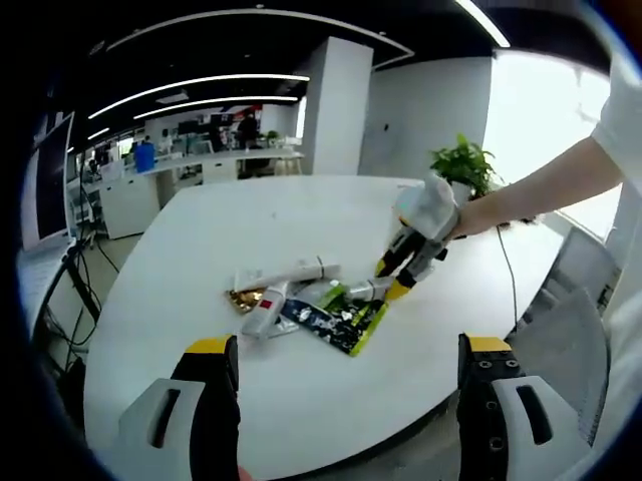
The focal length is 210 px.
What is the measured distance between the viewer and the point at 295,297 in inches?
12.61

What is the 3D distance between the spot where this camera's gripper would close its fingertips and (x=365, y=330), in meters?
0.172

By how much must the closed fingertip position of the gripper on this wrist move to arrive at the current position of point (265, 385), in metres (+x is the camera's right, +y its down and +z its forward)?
(-0.084, 0.105, 0.066)

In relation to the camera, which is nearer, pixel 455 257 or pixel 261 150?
pixel 455 257

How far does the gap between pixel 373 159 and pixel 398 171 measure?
1.931 feet

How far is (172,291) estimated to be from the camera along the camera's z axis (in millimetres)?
282

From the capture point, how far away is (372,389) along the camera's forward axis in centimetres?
20.2

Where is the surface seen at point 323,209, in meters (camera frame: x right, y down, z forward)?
(-0.061, -0.120, 0.685)

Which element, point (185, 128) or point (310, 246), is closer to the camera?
point (310, 246)

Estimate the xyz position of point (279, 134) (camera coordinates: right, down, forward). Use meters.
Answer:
(-1.709, -3.045, 5.011)

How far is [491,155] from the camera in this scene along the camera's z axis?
86.4 cm

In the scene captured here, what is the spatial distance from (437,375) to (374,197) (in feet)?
2.498

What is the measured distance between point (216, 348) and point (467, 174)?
1.022m

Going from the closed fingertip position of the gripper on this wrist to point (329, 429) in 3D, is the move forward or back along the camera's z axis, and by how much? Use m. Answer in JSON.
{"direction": "forward", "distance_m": 0.031}

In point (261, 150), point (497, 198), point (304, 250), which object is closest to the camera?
point (497, 198)

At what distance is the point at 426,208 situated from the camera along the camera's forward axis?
0.787 ft

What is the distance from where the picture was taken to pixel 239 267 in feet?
1.227

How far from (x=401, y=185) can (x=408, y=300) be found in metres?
1.005

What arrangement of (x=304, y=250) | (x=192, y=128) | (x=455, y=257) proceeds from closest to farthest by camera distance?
(x=304, y=250) < (x=455, y=257) < (x=192, y=128)

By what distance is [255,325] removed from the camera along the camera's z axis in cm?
22.5

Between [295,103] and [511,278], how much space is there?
20.300 ft

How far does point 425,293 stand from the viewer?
0.363m

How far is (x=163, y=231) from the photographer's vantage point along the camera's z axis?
453 mm

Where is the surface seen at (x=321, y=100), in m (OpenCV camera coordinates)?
(-0.262, -1.841, 2.205)

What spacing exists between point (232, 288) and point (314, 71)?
3.113m

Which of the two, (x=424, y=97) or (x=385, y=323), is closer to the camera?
(x=385, y=323)

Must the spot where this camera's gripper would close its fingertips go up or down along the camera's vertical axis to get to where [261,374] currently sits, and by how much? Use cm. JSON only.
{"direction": "down", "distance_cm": 9.8}
